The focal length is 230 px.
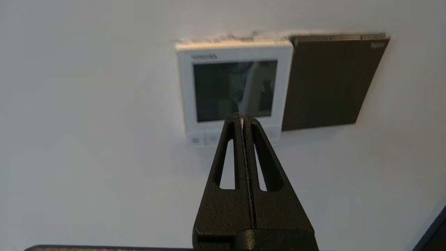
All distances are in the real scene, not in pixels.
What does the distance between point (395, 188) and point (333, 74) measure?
23.0 centimetres

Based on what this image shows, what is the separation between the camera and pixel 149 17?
151mm

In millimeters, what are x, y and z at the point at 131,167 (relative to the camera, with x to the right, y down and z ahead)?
(-87, 38, 219)

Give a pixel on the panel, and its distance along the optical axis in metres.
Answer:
[235, 52], 0.147 metres

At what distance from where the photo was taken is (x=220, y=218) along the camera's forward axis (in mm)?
68

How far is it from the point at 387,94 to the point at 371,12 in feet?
0.28

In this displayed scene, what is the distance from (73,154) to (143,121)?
0.228 feet

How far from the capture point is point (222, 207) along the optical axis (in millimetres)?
73

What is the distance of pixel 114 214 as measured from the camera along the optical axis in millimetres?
243

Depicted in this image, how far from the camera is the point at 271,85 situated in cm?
16.7

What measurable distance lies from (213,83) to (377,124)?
0.19 metres

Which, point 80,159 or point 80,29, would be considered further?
point 80,159

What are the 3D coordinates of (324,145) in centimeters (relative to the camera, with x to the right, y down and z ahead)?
(10.9, 1.8, 23.9)

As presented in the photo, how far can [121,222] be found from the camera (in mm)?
250

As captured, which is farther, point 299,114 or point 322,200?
point 322,200

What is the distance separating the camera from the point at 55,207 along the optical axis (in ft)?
0.72

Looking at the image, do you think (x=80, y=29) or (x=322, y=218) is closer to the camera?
(x=80, y=29)

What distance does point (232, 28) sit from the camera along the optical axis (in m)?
0.16
